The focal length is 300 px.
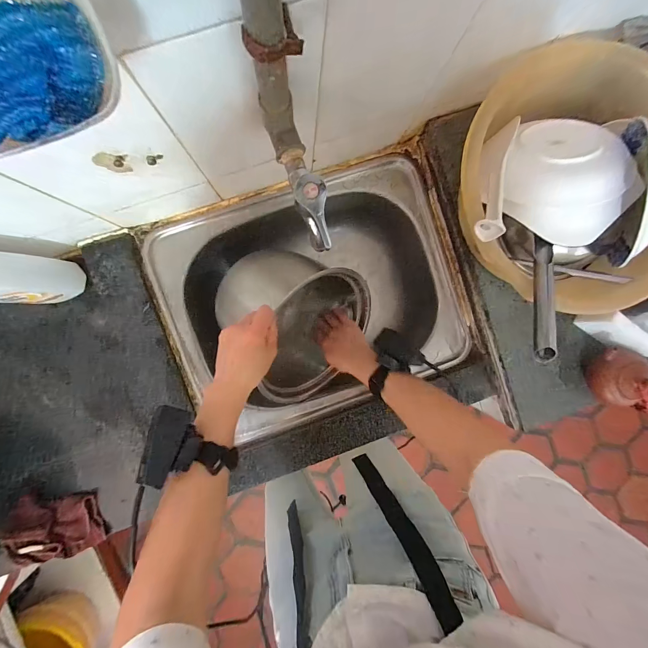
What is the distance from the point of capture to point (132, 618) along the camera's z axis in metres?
0.233

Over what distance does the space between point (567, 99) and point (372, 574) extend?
714 millimetres

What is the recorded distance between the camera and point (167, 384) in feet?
1.549

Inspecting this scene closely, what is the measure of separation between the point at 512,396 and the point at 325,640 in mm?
415

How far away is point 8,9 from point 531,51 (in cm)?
48.0

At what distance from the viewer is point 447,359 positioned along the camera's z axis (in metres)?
0.531

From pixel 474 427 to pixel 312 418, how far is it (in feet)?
0.838

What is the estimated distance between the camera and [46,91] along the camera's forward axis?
0.153m

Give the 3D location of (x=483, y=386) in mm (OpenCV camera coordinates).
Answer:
(277, 108, 517)

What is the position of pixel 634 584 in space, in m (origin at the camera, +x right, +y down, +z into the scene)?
(0.178, 0.149, 0.170)

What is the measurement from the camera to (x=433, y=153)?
0.459 metres

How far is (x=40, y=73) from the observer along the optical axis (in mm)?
151

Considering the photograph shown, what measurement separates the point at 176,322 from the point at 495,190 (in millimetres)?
489

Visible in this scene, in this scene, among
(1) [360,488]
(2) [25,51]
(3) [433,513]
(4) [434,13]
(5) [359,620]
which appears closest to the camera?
(2) [25,51]

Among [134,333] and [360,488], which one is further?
[360,488]

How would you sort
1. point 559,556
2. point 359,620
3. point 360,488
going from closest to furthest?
point 559,556, point 359,620, point 360,488

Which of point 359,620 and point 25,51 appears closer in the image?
point 25,51

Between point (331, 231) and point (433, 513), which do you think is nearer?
point (433, 513)

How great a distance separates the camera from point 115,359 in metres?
0.480

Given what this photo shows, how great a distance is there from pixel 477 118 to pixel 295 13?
0.245 metres

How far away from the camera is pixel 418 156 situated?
1.615 ft

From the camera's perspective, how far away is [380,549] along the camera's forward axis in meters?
0.428

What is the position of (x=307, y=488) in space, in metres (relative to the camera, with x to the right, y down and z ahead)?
(-0.037, 0.377, 0.681)
